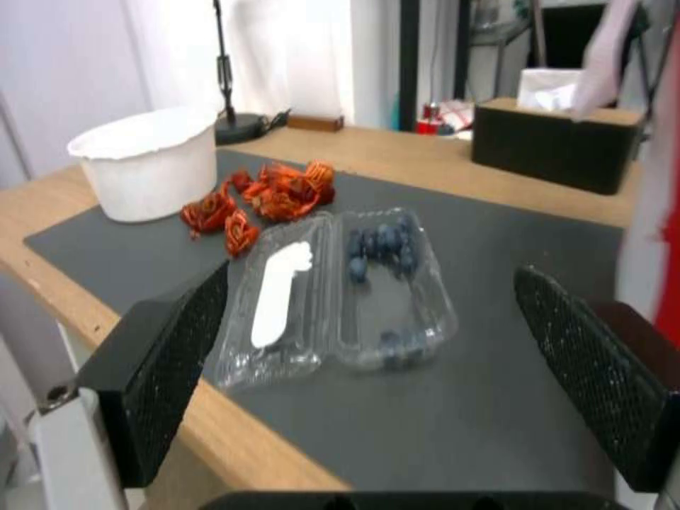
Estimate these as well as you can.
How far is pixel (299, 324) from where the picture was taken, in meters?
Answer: 0.346 m
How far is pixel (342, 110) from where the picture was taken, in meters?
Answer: 0.868 m
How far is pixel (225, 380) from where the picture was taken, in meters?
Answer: 0.303 m
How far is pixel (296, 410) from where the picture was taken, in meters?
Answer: 0.277 m
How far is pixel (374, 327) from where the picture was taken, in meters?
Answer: 0.338 m
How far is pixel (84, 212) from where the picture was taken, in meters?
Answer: 0.577 m
